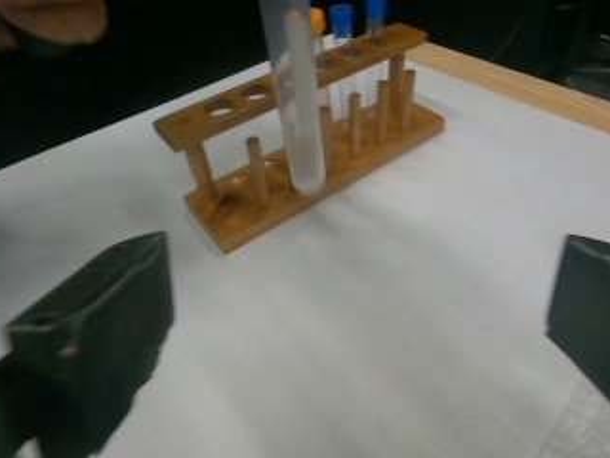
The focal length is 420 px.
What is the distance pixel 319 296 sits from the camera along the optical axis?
27.6cm

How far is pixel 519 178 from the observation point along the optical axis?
13.31 inches

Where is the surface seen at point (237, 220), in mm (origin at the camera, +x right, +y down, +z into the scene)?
(-50, -6, 313)

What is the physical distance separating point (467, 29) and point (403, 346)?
1.416 metres

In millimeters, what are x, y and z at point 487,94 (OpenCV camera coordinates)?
(194, -143, 433)

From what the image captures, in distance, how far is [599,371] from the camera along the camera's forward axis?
0.074 meters

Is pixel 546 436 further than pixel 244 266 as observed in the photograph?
No

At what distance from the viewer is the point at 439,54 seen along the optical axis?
554mm

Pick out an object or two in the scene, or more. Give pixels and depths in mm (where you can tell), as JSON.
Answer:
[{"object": "rack", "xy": [353, 165], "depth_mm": 346}, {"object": "orange-capped tube", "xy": [319, 21]}]

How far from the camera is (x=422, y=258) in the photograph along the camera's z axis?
29.0 centimetres

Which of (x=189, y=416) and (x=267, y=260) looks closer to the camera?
(x=189, y=416)

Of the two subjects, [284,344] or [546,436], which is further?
[284,344]

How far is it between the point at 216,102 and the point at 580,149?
1.026ft

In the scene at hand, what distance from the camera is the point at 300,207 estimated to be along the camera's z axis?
12.91 inches

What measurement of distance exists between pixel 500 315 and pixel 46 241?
0.344 meters

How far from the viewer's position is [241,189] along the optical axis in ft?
1.103

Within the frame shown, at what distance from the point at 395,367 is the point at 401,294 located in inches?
2.01

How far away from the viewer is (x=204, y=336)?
263mm
